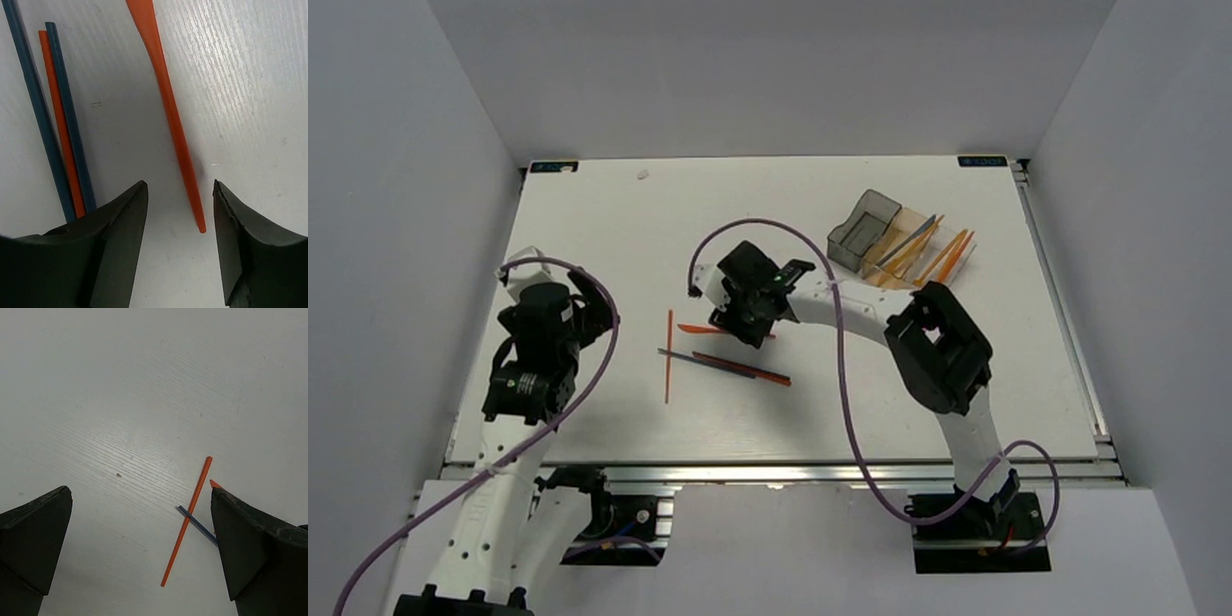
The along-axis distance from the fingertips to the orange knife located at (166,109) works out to 1.4 in.
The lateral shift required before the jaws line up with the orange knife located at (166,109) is 0.3 in to the left.
